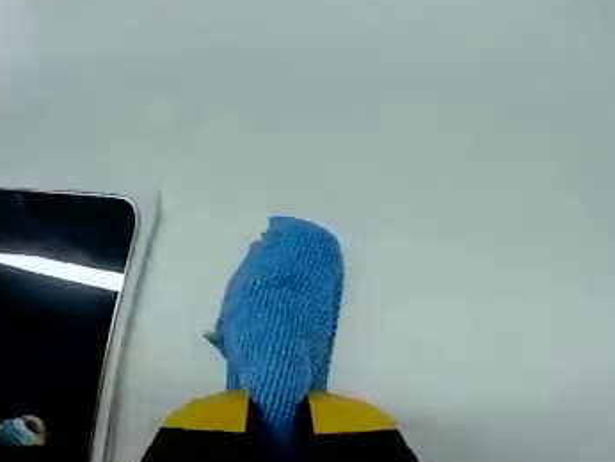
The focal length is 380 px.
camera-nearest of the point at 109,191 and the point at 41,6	the point at 109,191
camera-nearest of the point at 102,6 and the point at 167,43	the point at 167,43
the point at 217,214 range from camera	5.7 in
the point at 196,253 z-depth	5.5 in
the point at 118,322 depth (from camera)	5.0 in
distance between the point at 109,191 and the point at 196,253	2.2 in
